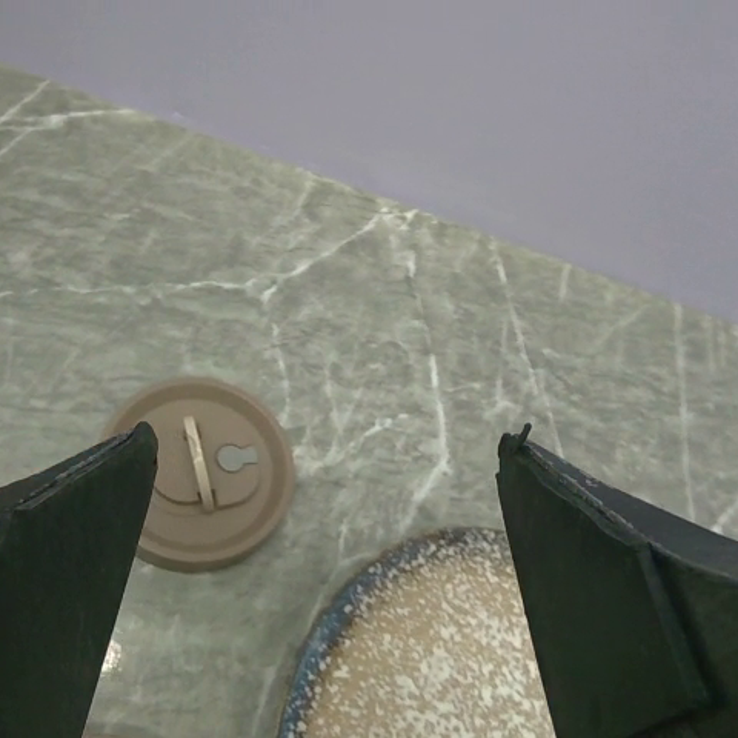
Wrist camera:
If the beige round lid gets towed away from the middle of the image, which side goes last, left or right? right
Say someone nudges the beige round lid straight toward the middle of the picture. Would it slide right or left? right
